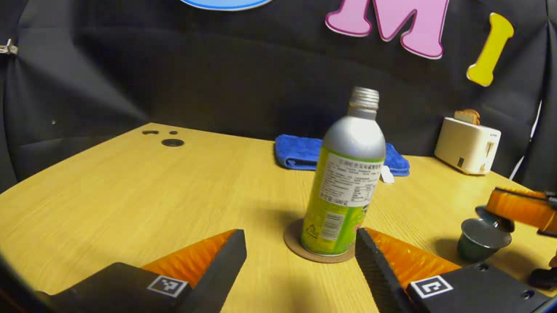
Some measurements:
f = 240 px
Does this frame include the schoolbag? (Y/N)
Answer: N
How far back from the lens is the round brown coaster? I need it in inches. Tell me briefly.
Answer: The round brown coaster sits about 10.3 inches away.
